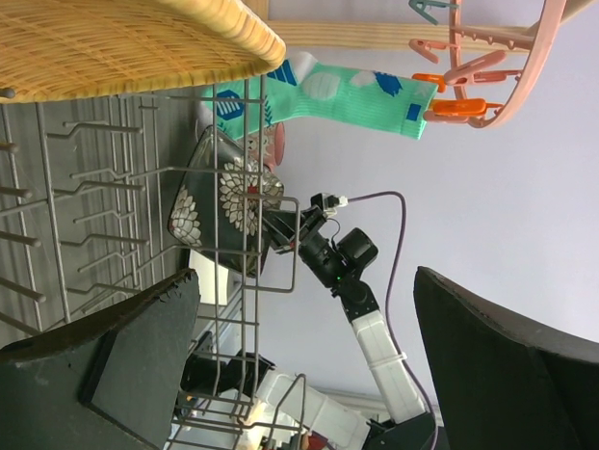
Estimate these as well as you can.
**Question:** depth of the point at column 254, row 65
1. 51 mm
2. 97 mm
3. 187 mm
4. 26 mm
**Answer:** 3.

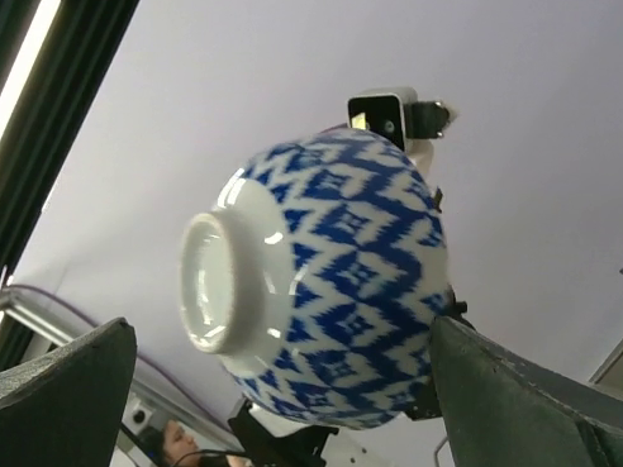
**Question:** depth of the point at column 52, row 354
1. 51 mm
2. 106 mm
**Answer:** 2.

